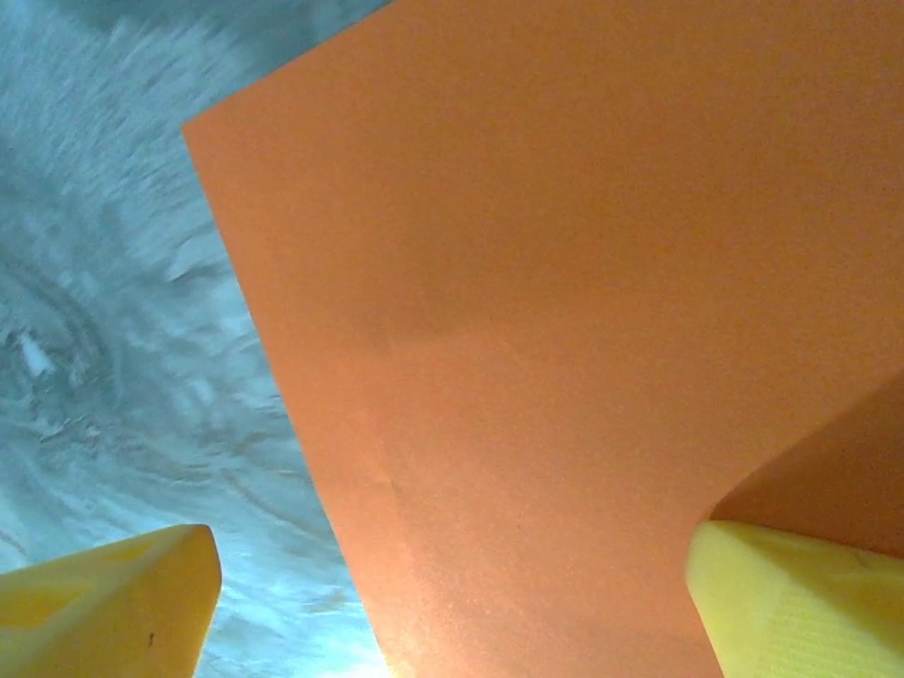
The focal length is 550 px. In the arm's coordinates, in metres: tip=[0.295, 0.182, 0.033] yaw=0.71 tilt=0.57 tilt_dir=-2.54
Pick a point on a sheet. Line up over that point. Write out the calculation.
Sheet: pixel (537, 311)
Going straight down, the gripper lands at: (510, 489)
Error right in the picture: about 0.004 m
Error up in the picture: about 0.037 m
Picture right, in the arm's axes = (cos(yaw), sin(yaw)) = (cos(0.71), sin(0.71)) = (0.758, 0.652)
Picture up, in the arm's axes = (-sin(yaw), cos(yaw)) = (-0.652, 0.758)
Move = error right * picture right + error up * picture up = 0.004 * (0.758, 0.652) + 0.037 * (-0.652, 0.758) = (-0.021, 0.031) m
New position = tip + move = (0.295, 0.182) + (-0.021, 0.031) = (0.274, 0.213) m
Distance to move = sqrt((-0.021)^2 + 0.031^2) = 0.037 m
Lined up before the move (within 0.02 m)? 0.037 >= 0.02, so no
